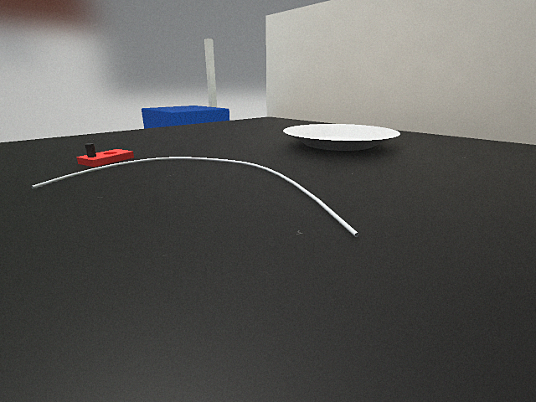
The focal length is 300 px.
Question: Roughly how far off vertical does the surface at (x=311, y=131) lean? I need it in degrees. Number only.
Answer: 63

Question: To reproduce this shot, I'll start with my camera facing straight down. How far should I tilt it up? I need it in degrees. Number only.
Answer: 69

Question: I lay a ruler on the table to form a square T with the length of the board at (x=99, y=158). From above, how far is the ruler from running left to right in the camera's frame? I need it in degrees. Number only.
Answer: 29

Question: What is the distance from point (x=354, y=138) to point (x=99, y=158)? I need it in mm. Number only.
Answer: 433

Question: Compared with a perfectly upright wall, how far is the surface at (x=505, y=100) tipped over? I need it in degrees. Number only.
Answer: 0

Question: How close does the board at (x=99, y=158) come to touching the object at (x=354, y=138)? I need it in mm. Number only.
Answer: 245

